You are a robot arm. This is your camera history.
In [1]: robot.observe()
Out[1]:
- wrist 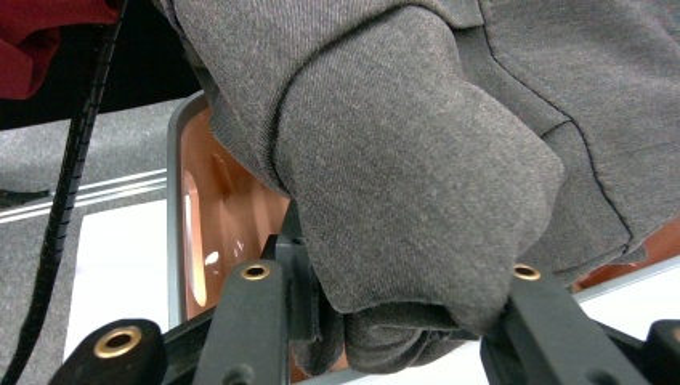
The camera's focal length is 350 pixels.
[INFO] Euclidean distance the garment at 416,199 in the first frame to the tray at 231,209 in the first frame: 23 centimetres.
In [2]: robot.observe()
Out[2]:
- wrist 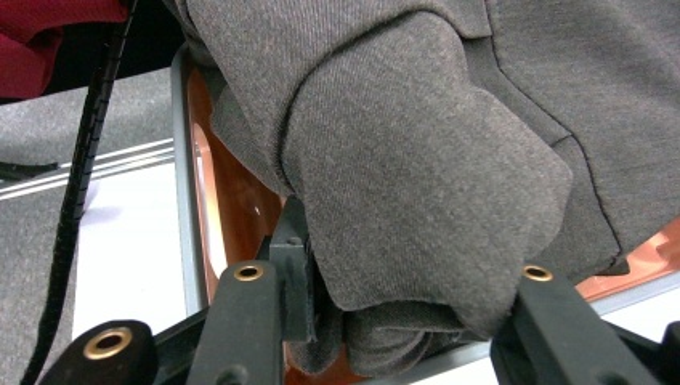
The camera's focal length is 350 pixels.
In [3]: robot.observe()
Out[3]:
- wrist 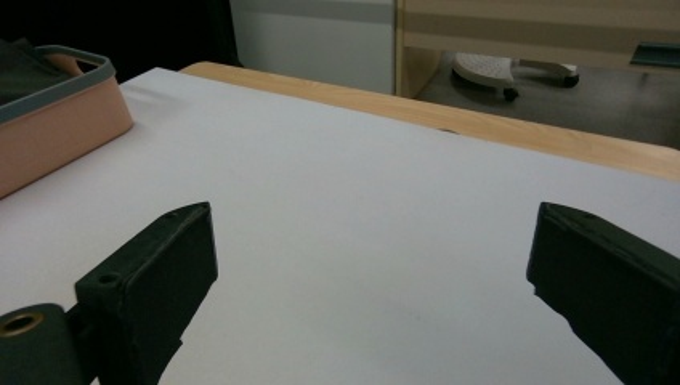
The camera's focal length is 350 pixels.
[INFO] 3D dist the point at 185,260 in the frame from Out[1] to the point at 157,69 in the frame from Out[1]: 117 centimetres.
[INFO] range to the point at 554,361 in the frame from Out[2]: 5 centimetres.
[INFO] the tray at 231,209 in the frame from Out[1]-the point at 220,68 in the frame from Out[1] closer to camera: The point at 220,68 in the frame from Out[1].
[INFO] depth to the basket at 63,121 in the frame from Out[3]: 40 centimetres.
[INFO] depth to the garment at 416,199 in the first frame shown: 7 centimetres.
